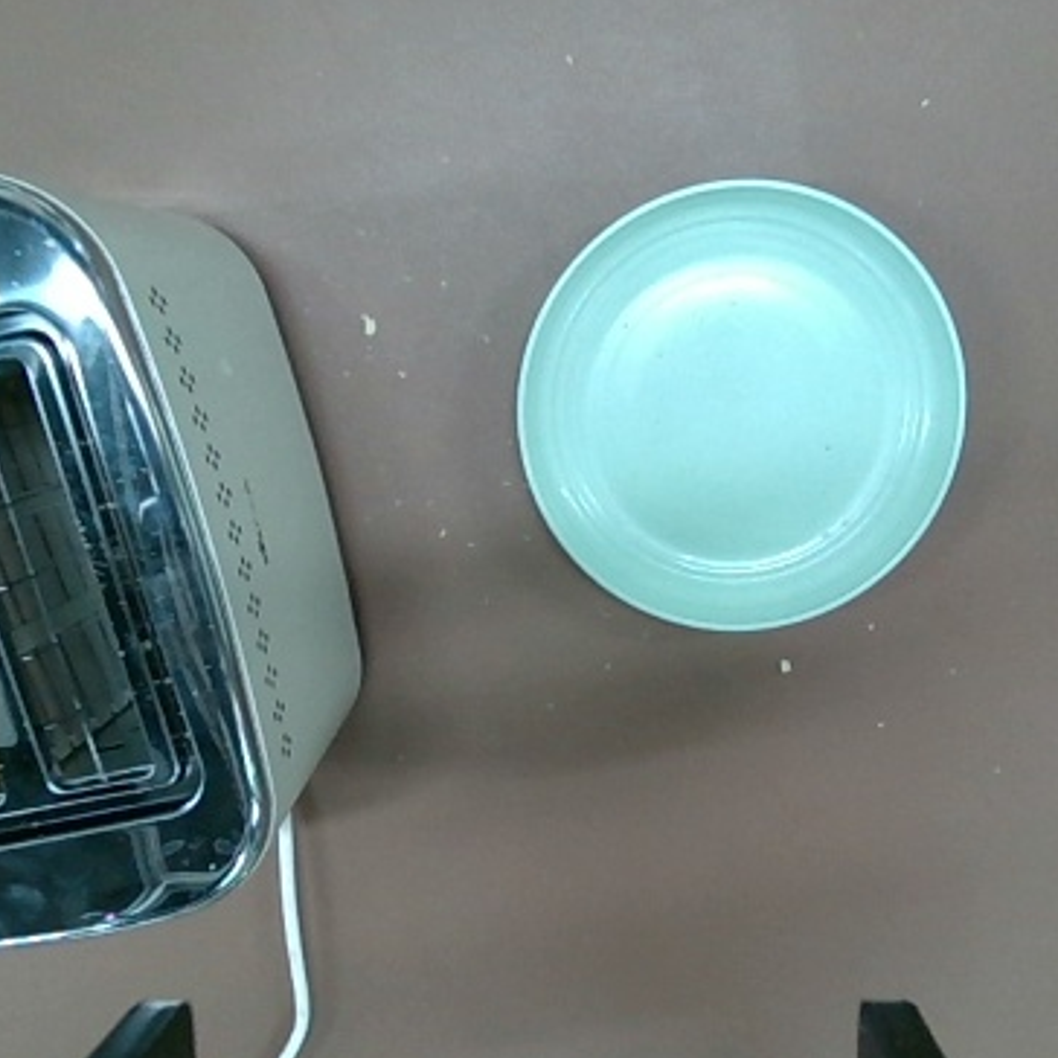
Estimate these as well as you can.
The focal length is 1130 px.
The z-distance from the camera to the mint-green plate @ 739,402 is 518 mm.
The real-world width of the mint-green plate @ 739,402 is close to 200 mm.
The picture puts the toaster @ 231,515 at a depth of 383 mm.
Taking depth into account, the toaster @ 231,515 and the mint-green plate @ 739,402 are 240 mm apart.
